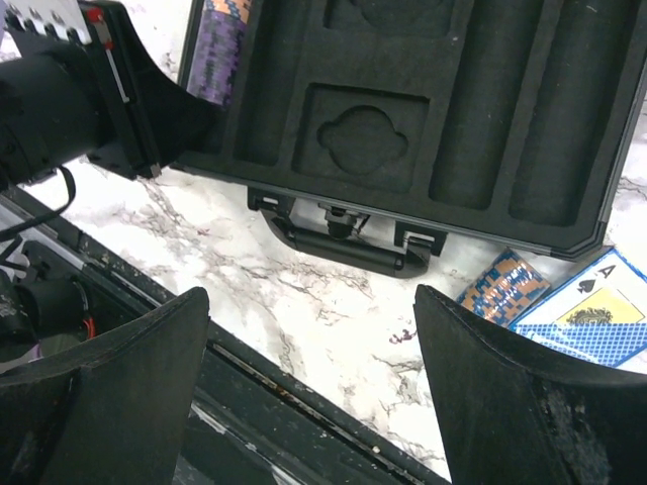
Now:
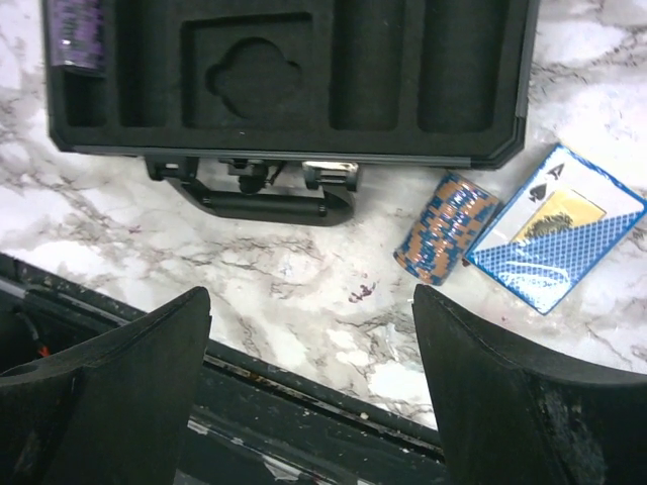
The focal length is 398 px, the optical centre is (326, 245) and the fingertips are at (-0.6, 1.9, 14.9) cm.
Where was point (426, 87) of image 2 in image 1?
[518, 178]
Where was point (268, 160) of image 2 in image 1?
[364, 213]
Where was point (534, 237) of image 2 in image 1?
[575, 324]
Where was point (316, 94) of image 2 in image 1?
[421, 167]
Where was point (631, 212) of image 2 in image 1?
out of view
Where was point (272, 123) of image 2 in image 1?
[372, 182]
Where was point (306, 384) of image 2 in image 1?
[328, 408]
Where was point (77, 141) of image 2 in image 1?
[189, 163]
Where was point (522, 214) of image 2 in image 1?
[568, 301]
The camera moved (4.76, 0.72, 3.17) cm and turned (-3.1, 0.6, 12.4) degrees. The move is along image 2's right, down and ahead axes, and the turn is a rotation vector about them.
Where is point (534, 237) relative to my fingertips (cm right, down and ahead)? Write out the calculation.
In image 1: (575, 324)
Lens distortion: small
With the camera's turn undone = (575, 324) rotated by (3.1, -0.6, -12.4) degrees = (577, 248)
Parallax in x = 577 - 534 = 43 px
Pixels from centre = 577 - 326 = 251 px
Depth = (focal length · move right - pixels from centre · move ahead) / parallax = (398 · 4.76 - 251 · 3.17) / 43 = (1894.48 - 795.67) / 43 = 1098.81 / 43 = 25.6 cm
Right of the camera = (x - centre x) · depth / focal length = (534 - 326) · 25.6 / 398 = 13.4 cm
Down from the camera = (y - centre y) · depth / focal length = (237 - 245) · 25.6 / 398 = -0.5 cm
From the fingertips = (right, down, depth) - fingertips = (13.4, -0.5, 25.6) - (-0.6, 1.9, 14.9) = (14.0, -2.4, 10.7) cm
Between the fingers? no
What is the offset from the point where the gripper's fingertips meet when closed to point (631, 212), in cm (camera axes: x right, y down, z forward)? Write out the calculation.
In image 1: out of view, so can't triangulate
Estimated depth ≈ 23.2 cm
Right of the camera ≈ 18.1 cm
Down from the camera ≈ -1.9 cm
From the fingertips = (right, down, depth) - fingertips = (18.1, -1.9, 23.2) - (-0.6, 1.9, 14.9) = (18.7, -3.8, 8.3) cm
Between the fingers? no
